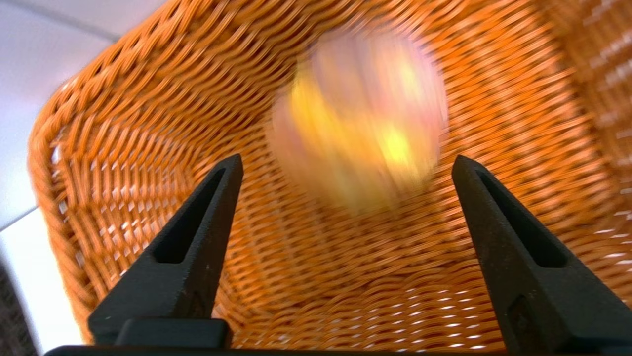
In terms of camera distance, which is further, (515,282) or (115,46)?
(115,46)

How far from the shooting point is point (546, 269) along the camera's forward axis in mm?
72

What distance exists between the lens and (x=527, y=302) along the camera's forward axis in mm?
72

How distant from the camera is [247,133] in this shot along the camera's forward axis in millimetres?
228

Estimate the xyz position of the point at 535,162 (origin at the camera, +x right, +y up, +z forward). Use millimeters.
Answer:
(116, 9, 169)

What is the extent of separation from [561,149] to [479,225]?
4.28 inches

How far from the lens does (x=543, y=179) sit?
168 mm

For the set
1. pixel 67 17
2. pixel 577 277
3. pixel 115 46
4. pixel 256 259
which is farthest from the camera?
pixel 256 259

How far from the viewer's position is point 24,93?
161 millimetres

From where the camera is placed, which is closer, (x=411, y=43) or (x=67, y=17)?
(x=67, y=17)

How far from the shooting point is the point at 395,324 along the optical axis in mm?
160

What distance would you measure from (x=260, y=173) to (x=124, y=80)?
0.10 m

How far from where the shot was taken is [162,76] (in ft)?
0.56

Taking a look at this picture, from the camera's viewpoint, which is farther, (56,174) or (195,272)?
(56,174)

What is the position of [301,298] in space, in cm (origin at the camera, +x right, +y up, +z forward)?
(-1.1, -7.9, 21.5)

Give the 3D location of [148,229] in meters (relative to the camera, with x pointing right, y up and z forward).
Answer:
(-0.111, -0.032, 0.208)

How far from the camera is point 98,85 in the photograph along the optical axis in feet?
0.53

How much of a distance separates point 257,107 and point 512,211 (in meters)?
0.17

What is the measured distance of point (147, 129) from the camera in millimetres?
203

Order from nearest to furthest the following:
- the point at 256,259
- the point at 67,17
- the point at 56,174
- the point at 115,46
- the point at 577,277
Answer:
the point at 577,277
the point at 67,17
the point at 115,46
the point at 56,174
the point at 256,259

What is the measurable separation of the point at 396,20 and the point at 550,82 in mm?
89

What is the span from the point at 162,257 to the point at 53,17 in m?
0.12

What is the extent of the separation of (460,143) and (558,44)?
0.07m
